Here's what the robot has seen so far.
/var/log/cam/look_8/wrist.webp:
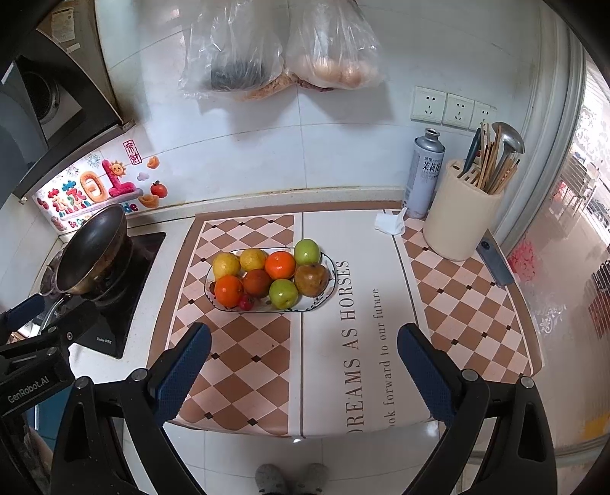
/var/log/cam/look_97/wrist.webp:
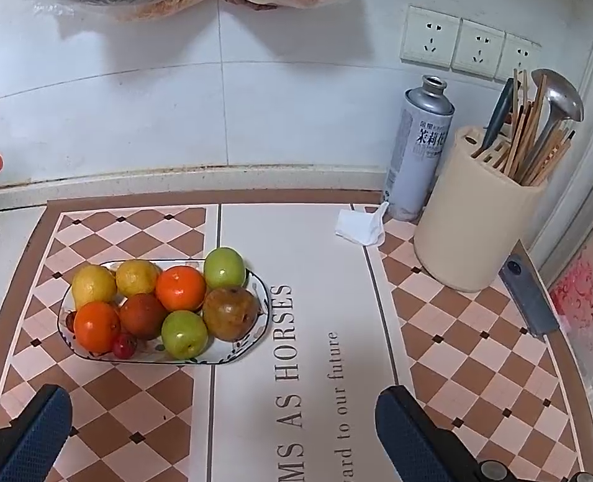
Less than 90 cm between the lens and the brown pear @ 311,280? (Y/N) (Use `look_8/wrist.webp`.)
Y
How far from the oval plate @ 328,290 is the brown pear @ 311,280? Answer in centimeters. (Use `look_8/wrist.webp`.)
5.0 cm
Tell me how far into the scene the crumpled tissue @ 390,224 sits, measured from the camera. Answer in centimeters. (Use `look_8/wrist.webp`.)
56.9 cm
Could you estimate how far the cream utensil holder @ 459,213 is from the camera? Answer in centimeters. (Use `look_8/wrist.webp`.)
40.4 cm
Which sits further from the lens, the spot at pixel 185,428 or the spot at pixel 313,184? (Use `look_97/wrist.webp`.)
The spot at pixel 313,184
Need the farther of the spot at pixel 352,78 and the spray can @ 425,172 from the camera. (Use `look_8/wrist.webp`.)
The spray can @ 425,172
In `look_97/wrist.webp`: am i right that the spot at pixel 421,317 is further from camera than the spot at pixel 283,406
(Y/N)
Y
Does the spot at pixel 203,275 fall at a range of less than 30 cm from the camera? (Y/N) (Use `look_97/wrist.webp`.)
N
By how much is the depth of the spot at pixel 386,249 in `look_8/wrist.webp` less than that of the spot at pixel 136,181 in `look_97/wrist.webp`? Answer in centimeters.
8.5 cm
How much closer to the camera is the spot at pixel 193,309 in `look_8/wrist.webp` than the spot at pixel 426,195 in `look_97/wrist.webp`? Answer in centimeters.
15.4 cm
